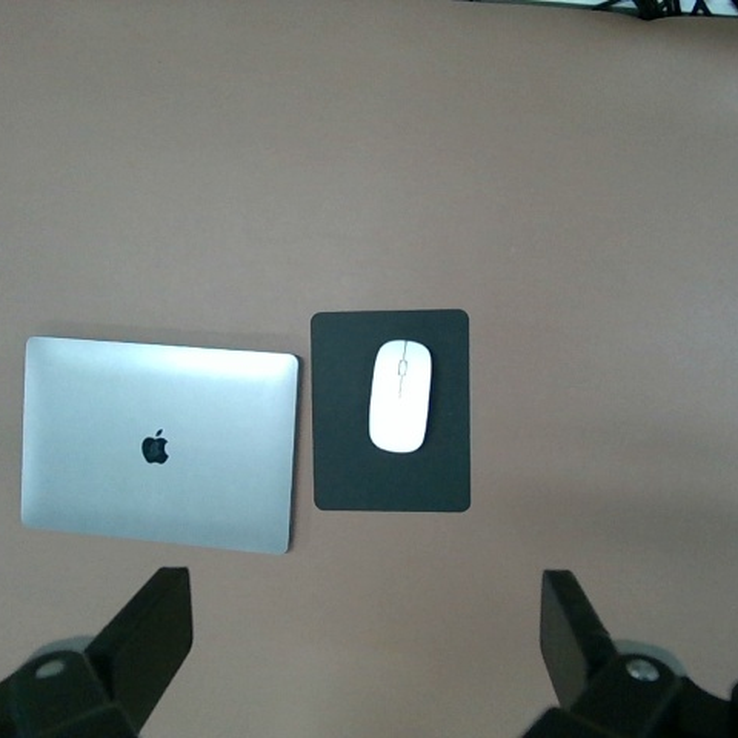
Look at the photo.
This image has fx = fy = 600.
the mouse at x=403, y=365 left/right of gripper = right
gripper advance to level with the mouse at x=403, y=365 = 44 centimeters
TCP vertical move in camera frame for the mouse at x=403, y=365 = up
